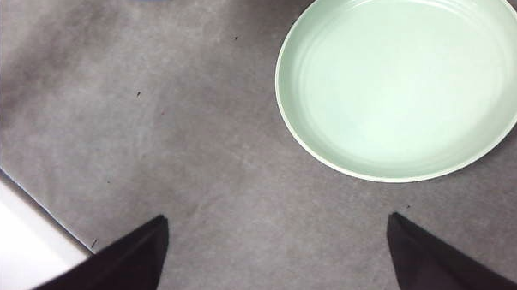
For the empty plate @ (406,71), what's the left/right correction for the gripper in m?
0.111m right.
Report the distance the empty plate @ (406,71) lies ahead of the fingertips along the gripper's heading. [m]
0.227m.
